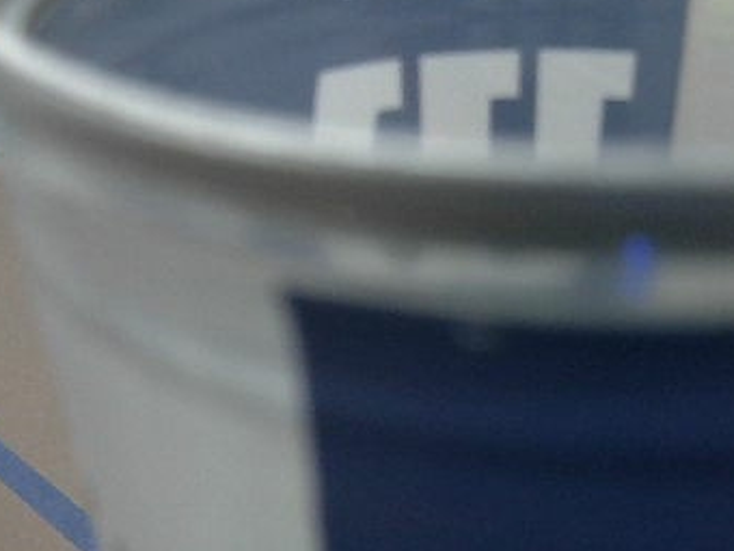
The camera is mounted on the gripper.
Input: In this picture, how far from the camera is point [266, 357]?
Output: 9 cm
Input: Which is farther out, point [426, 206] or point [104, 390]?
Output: Point [104, 390]
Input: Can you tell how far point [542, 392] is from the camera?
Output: 9 cm
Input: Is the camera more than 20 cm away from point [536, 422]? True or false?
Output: False
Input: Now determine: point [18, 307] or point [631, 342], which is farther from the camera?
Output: Point [18, 307]
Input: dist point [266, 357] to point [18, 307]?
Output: 37 cm
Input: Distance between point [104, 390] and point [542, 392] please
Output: 5 cm
